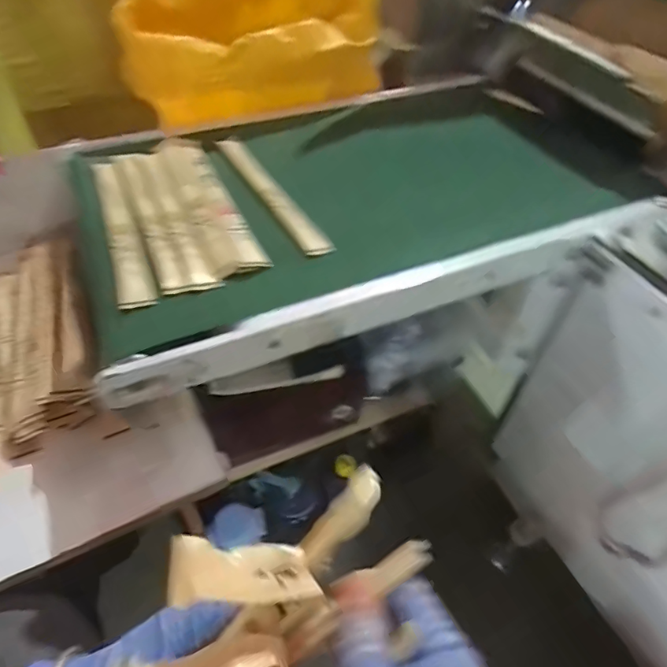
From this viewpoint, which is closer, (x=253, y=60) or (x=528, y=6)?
(x=253, y=60)

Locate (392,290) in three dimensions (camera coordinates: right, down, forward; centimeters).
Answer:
(6.1, -4.5, 51.7)

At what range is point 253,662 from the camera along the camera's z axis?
240mm

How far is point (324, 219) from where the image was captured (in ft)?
2.030

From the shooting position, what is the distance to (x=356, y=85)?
859 millimetres

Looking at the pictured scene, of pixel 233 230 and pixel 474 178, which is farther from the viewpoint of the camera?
pixel 474 178

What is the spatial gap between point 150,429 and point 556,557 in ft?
2.279

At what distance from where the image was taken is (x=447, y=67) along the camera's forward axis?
89.3 centimetres

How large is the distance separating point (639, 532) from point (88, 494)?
0.670m

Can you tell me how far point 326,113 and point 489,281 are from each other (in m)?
0.422

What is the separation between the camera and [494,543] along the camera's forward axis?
900 millimetres

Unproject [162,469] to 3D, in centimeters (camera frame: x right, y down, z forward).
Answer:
(-18.9, 15.0, 54.5)

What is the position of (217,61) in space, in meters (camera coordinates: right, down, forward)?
(-0.164, -0.385, 0.685)

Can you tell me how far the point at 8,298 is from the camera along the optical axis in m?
0.668

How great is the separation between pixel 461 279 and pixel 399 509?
55.0 cm

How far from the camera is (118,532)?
499 millimetres

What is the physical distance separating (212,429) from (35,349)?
0.796 feet

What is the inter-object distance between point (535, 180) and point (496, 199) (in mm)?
87

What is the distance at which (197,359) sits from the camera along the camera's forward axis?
0.456 m

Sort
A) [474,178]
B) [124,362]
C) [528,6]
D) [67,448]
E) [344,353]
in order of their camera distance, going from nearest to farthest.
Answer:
[124,362], [67,448], [344,353], [474,178], [528,6]

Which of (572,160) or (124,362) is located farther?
(572,160)

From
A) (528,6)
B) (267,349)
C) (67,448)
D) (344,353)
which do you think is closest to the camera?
(267,349)

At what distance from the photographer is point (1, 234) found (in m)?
0.772
